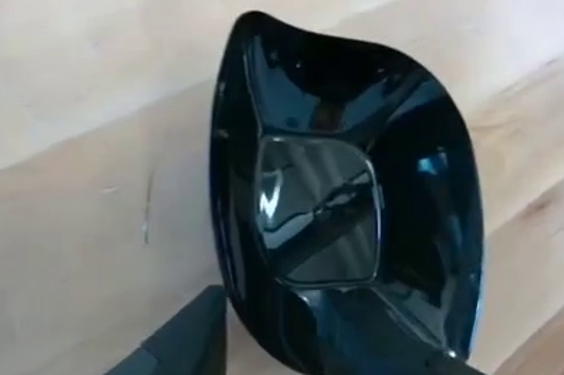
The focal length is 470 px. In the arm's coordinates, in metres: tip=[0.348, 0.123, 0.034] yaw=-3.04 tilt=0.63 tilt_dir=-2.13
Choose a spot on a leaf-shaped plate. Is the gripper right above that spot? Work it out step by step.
Leaf-shaped plate: at (352, 196)
Spot straight below the gripper: (281, 311)
Offset right in the picture ≈ 0.013 m
Offset up in the picture ≈ 0.026 m
Picture right, in the arm's axes = (cos(yaw), sin(yaw)) = (cos(-3.04), sin(-3.04)) = (-0.995, -0.101)
Picture up, in the arm's axes = (-sin(yaw), cos(yaw)) = (0.101, -0.995)
Move = offset right * picture right + offset up * picture up = 0.013 * (-0.995, -0.101) + 0.026 * (0.101, -0.995) = (-0.010, -0.027) m
Target = tip + move = (0.348, 0.123) + (-0.010, -0.027) = (0.338, 0.096) m
Length of the move = sqrt((-0.010)^2 + (-0.027)^2) = 0.029 m
Lined up (within 0.02 m)? 0.029 >= 0.02, so no
